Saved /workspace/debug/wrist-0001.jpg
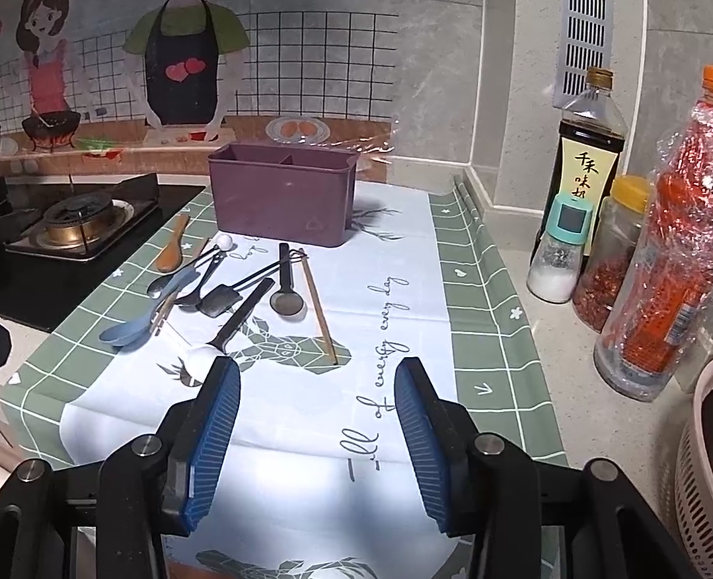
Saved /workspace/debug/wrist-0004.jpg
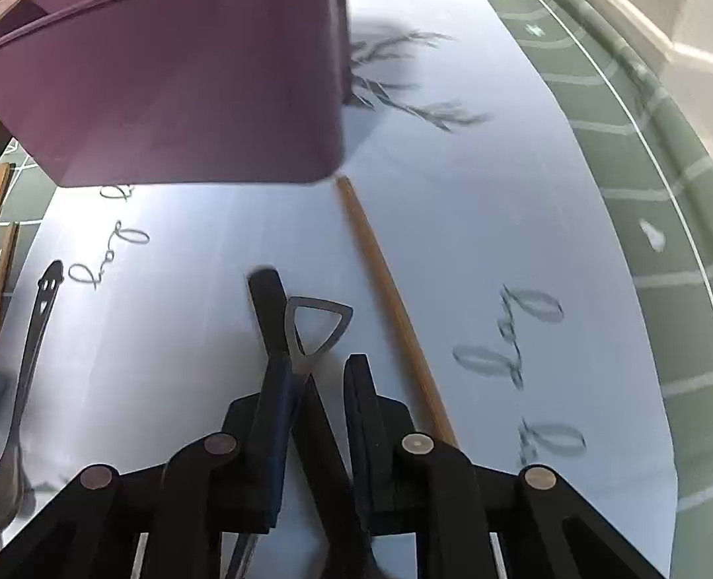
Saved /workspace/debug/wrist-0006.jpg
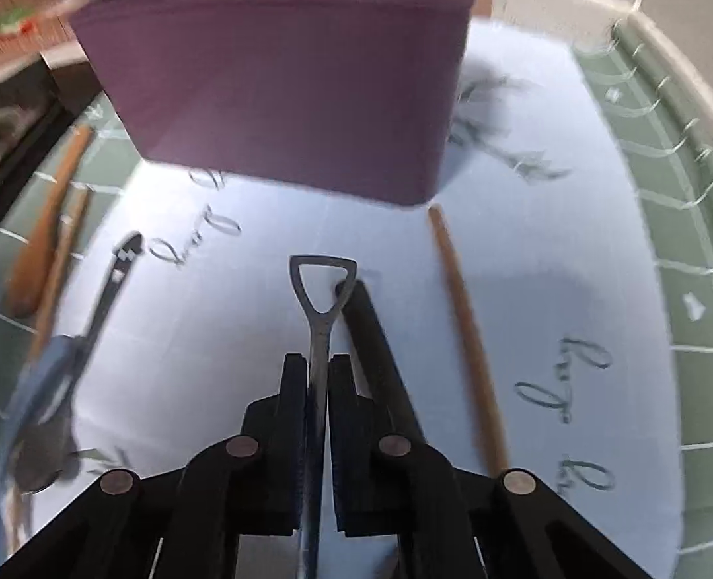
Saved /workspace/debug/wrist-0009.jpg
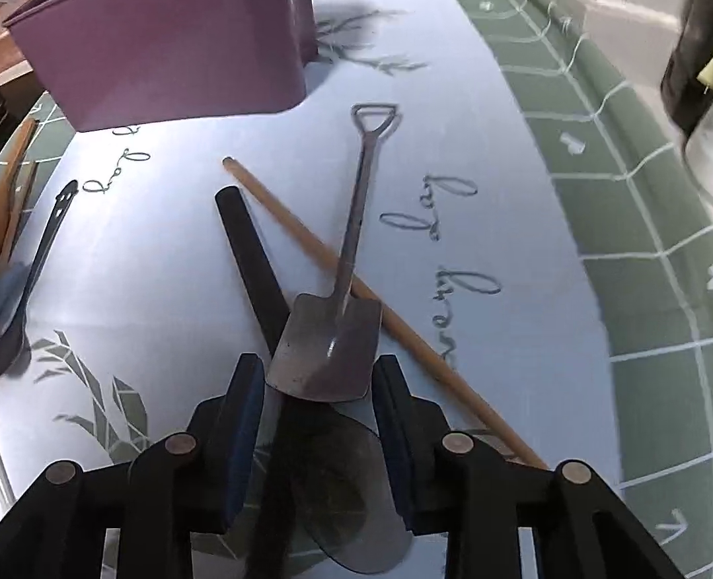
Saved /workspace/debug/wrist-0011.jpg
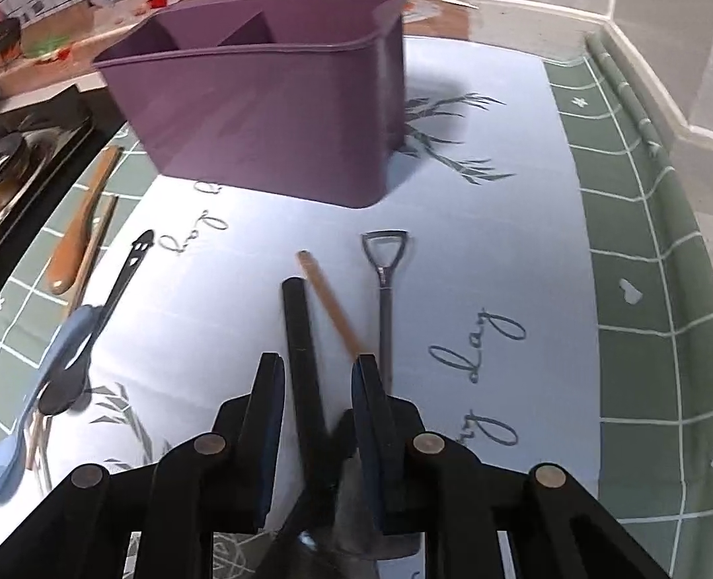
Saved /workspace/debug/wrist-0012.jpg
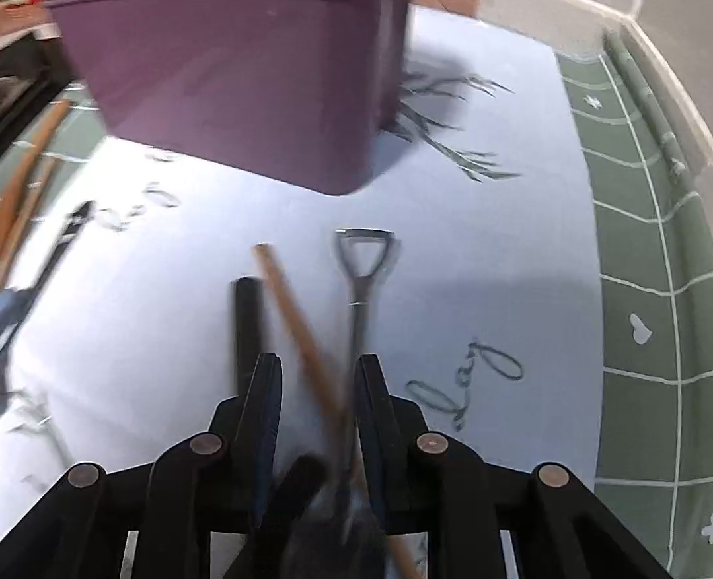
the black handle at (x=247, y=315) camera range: 15.9 cm
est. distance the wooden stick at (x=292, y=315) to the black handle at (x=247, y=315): 1.8 cm
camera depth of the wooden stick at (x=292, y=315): 16.1 cm
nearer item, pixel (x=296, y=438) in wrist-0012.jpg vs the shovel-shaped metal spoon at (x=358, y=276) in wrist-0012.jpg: pixel (x=296, y=438) in wrist-0012.jpg
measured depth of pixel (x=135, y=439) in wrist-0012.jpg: 13.1 cm
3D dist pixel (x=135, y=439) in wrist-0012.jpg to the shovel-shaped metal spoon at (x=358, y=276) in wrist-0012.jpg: 11.2 cm
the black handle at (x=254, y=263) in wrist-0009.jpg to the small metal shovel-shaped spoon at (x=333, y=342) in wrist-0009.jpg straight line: 5.1 cm
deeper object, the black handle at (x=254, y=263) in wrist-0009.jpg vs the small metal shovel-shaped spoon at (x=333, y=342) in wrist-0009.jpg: the black handle
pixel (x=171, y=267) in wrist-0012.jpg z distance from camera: 17.0 cm
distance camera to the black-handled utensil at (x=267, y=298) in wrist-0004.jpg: 15.1 cm
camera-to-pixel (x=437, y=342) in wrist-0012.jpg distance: 15.7 cm
